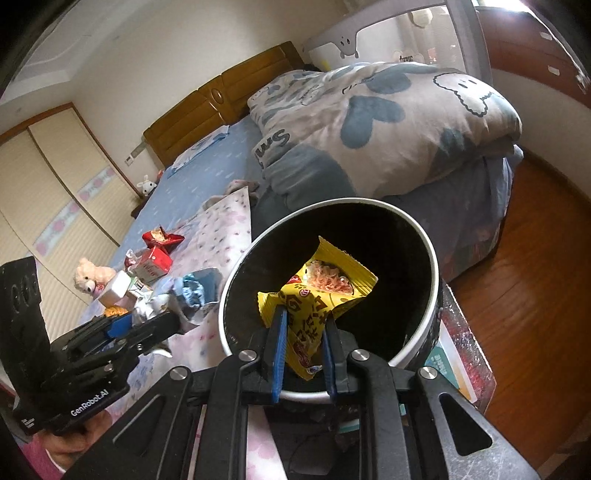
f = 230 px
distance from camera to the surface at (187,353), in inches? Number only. 8.5
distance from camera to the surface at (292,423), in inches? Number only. 6.1
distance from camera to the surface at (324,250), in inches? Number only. 5.5
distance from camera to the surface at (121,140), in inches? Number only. 68.1
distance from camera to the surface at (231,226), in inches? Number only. 14.3
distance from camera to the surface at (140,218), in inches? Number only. 49.5
